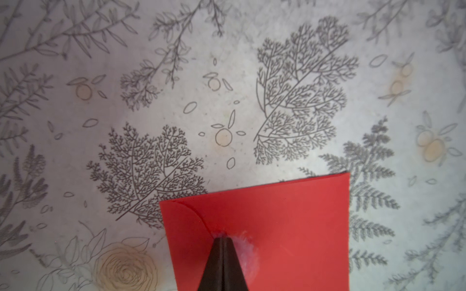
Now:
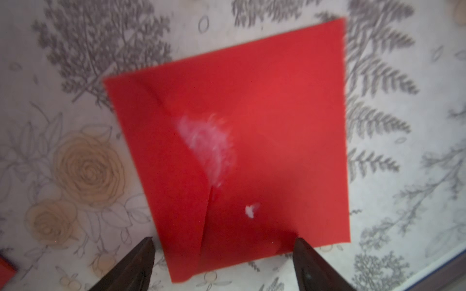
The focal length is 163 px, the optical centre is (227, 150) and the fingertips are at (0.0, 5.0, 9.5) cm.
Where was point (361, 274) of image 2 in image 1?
out of view
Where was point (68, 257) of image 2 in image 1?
out of view
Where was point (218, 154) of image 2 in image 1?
[245, 260]
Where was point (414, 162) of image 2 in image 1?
[399, 257]
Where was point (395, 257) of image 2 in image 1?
out of view
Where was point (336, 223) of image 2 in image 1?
out of view
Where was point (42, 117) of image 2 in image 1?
[88, 233]
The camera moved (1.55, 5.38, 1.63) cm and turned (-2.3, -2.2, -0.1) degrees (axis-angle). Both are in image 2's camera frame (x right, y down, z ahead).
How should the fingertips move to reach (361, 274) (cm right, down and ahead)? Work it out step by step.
In image 1: out of view, so can't triangulate
Depth ≈ 10.1 cm
Right of the camera ≈ 8.4 cm
Down from the camera ≈ 7.2 cm
From the fingertips = (right, down, depth) − fingertips = (8.4, 7.2, 10.1) − (0.0, 5.0, 9.5) = (8.4, 2.2, 0.6) cm
Between the fingers? no
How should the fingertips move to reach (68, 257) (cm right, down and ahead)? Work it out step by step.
In image 1: out of view, so can't triangulate
Depth ≈ 9.6 cm
Right of the camera ≈ -9.4 cm
Down from the camera ≈ 5.9 cm
From the fingertips = (right, down, depth) − fingertips = (-9.4, 5.9, 9.6) − (0.0, 5.0, 9.5) = (-9.4, 0.9, 0.1) cm
Between the fingers? no
